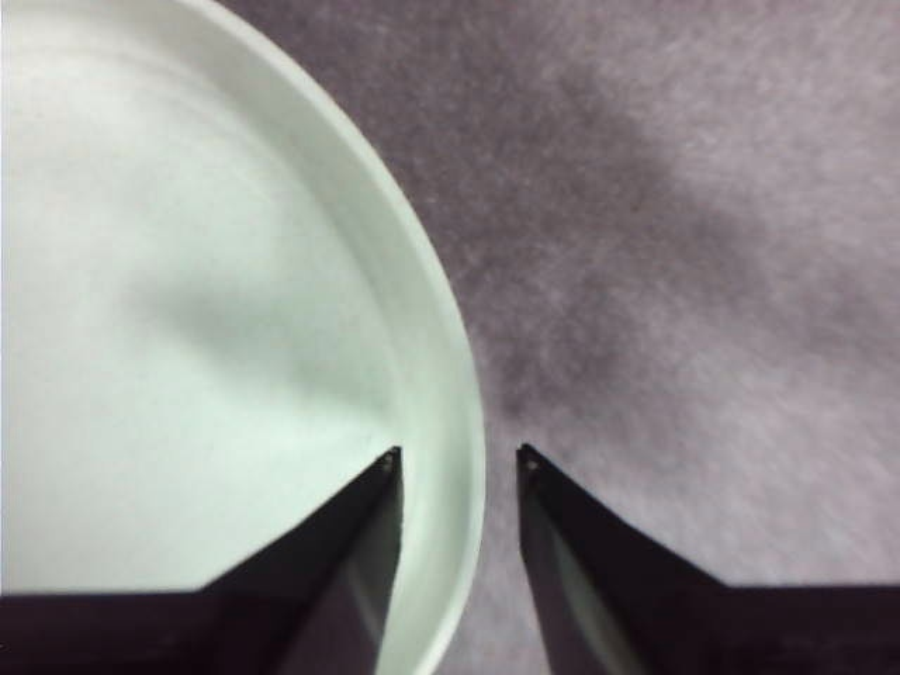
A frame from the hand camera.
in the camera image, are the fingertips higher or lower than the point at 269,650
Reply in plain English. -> In the camera image, the fingertips appear higher than the point at 269,650.
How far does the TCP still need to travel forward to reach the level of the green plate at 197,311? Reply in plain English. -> For the fingertips to be even with the green plate at 197,311, the arm must advance 34 mm.
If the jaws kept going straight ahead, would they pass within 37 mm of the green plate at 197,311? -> no
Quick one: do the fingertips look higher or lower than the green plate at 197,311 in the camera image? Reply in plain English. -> In the camera image, the fingertips appear lower than the green plate at 197,311.
